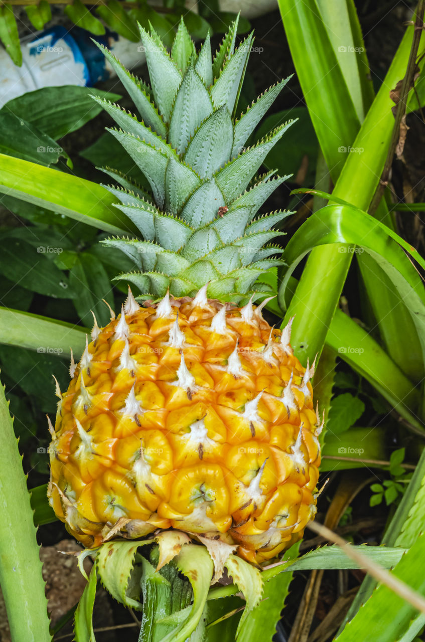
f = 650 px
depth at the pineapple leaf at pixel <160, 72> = 31.8 cm
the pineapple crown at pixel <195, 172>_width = 9.0 cm
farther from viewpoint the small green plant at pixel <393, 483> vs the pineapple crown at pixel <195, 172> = the small green plant
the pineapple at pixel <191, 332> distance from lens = 30.2 cm
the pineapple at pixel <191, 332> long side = 23.8 cm
